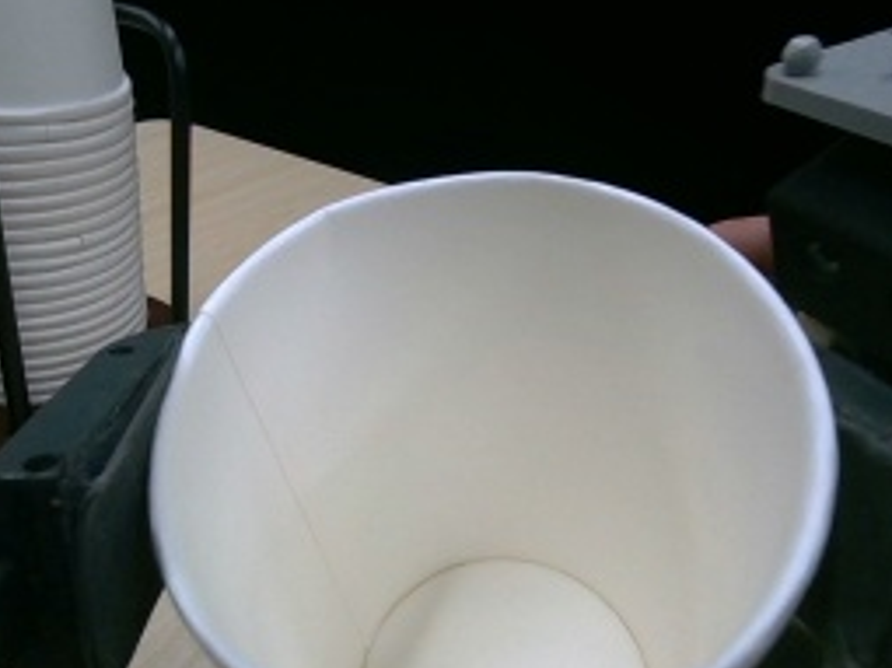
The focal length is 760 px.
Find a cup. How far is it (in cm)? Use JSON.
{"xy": [494, 463], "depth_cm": 12.7}
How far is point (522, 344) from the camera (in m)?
0.108
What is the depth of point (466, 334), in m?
0.108
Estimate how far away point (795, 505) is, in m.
0.069
